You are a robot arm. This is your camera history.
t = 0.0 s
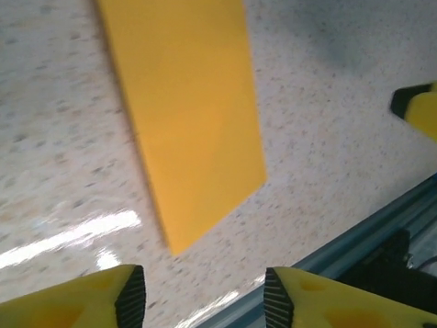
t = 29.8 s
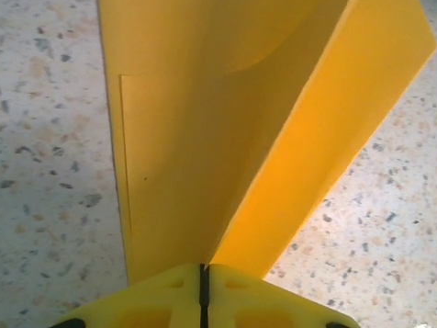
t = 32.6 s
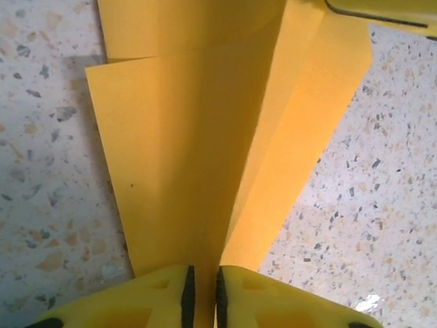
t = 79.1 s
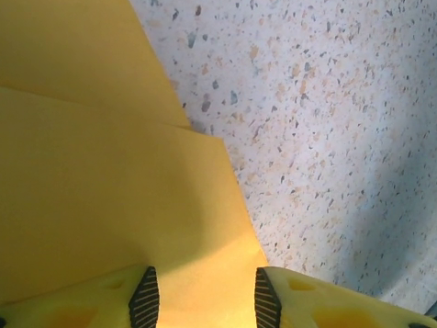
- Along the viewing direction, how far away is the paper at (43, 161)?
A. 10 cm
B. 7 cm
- B.
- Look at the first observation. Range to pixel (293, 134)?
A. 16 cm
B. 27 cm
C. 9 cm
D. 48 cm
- B.
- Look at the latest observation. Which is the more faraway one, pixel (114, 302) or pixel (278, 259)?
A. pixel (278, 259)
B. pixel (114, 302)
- A.
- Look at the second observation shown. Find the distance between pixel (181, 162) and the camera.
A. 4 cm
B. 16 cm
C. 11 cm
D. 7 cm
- C.
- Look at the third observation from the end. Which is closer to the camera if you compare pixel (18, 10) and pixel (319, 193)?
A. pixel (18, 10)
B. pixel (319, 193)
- A.
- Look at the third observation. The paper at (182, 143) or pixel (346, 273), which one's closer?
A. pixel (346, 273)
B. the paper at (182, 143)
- B.
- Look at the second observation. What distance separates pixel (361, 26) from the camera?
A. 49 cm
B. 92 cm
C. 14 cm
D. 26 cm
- C.
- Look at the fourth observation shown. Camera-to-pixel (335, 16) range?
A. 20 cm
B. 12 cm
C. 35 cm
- B.
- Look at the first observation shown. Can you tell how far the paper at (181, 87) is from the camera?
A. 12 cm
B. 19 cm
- B.
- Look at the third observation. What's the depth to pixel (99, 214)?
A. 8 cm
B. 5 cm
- A.
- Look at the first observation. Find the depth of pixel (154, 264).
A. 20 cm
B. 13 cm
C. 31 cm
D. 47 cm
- A.
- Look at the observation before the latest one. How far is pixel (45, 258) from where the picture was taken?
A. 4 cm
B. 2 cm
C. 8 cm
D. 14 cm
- C.
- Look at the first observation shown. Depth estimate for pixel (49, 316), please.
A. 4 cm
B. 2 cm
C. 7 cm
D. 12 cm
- C.
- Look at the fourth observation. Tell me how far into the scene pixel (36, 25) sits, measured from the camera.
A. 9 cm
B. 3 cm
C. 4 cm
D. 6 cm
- D.
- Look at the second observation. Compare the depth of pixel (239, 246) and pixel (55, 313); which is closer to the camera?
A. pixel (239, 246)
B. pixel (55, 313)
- B.
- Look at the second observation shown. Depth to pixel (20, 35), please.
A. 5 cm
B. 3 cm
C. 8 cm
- C.
